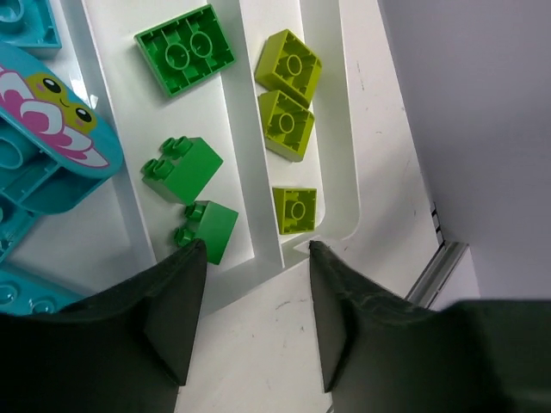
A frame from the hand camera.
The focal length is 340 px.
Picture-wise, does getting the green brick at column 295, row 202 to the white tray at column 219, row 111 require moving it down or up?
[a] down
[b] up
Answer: [b] up
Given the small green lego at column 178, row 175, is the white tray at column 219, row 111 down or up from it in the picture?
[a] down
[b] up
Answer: [b] up
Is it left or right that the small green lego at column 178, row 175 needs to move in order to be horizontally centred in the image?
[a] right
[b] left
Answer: [a] right
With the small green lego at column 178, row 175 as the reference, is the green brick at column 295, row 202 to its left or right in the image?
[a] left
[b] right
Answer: [b] right
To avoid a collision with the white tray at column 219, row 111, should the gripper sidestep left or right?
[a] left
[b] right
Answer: [b] right
